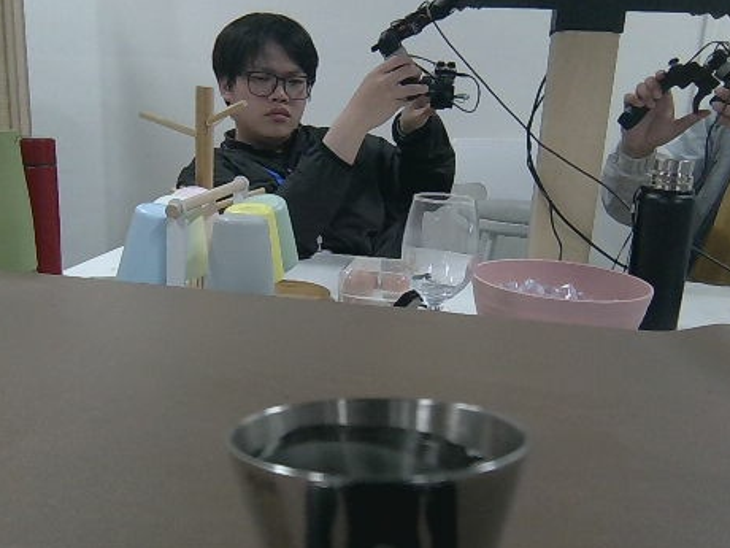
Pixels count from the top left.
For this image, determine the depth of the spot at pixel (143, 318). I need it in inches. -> 23.5
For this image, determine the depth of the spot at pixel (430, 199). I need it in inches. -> 28.5
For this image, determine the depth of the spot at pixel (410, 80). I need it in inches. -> 49.6
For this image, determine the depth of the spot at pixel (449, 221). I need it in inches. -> 28.1
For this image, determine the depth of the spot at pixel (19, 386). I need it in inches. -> 17.6
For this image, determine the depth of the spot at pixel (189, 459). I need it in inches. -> 14.7
